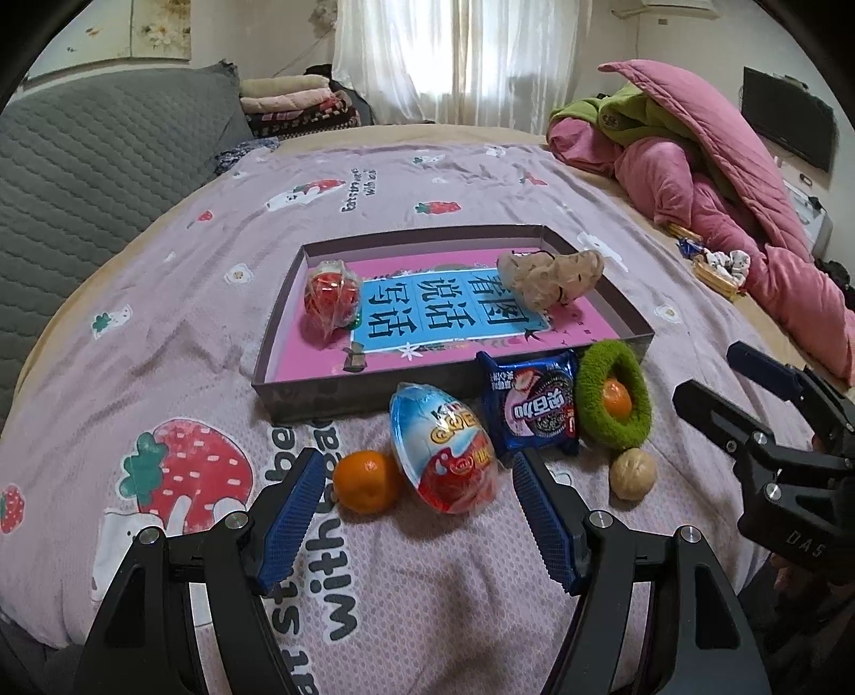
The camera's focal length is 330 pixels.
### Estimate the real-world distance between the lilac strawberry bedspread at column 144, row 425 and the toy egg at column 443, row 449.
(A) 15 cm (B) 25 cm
B

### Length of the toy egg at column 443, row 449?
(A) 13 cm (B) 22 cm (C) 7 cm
C

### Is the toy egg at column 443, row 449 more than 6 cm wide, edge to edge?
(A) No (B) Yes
A

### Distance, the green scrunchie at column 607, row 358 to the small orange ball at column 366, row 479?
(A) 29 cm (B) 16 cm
B

